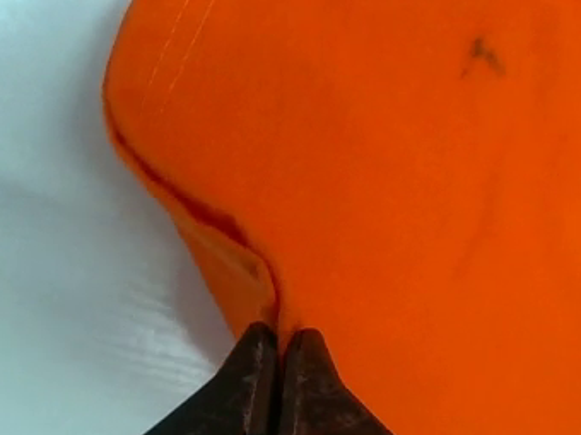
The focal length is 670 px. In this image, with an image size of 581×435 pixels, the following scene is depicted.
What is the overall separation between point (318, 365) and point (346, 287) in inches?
3.88

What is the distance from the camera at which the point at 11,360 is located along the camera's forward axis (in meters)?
0.182

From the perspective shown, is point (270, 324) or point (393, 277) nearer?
point (270, 324)

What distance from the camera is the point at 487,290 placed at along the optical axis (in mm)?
227

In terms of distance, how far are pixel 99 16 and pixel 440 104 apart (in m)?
0.100

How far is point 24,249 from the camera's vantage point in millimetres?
177

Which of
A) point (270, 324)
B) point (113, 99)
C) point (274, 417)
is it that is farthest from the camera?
point (113, 99)

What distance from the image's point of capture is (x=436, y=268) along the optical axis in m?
0.218

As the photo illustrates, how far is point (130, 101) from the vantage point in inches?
6.88

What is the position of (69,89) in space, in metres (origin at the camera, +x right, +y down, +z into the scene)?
(-0.055, -0.032, 0.171)

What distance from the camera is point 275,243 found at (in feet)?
0.648

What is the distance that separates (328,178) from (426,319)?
62mm

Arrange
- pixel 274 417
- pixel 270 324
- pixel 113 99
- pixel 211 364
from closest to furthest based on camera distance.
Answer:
pixel 274 417 < pixel 270 324 < pixel 113 99 < pixel 211 364

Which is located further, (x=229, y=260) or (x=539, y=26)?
(x=539, y=26)

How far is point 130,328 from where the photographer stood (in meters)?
0.191

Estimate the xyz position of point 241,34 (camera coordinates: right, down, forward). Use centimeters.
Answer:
(-1.3, -4.8, 18.0)

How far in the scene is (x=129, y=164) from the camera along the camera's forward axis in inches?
7.07

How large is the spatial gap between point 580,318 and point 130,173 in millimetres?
170

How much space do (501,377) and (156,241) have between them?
0.446 feet

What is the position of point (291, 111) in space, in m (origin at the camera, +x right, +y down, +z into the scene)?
(0.000, -0.029, 0.189)

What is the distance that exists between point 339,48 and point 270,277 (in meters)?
0.067

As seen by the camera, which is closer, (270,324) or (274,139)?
(270,324)

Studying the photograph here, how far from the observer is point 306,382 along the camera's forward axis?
10.3 centimetres
